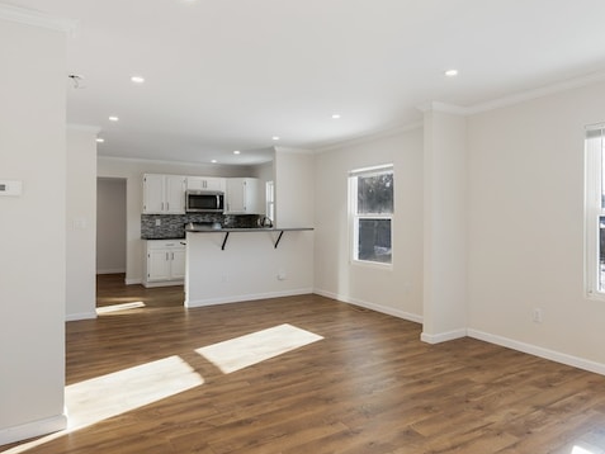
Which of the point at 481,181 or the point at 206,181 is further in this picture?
the point at 206,181

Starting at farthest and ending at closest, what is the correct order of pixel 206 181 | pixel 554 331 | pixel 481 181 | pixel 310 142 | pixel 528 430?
pixel 206 181 > pixel 310 142 > pixel 481 181 > pixel 554 331 > pixel 528 430

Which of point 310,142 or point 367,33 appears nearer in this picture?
point 367,33

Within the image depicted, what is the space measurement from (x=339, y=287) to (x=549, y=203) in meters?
3.70

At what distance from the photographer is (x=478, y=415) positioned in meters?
2.77

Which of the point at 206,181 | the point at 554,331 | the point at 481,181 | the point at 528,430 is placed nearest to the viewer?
the point at 528,430

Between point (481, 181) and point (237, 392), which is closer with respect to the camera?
point (237, 392)

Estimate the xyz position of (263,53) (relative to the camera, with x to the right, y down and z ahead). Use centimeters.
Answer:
(-27, -124, 310)

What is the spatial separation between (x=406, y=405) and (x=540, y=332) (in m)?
1.72

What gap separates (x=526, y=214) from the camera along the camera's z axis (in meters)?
3.91

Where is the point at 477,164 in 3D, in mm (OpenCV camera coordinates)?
(1851, -664, 4404)

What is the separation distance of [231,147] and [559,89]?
196 inches

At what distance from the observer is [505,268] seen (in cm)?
414

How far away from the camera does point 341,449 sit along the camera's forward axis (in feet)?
8.02

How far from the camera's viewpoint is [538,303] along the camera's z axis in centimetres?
384

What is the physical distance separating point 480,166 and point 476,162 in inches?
2.7

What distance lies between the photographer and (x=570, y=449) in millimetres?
2325

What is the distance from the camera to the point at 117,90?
4.12m

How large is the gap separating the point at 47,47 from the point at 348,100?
8.29ft

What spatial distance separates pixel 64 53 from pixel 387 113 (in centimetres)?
315

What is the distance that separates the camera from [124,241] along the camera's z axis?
33.6 ft

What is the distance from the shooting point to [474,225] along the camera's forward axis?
14.6ft

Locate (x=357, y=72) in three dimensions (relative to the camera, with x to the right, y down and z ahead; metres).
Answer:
(0.45, -1.25, 3.43)
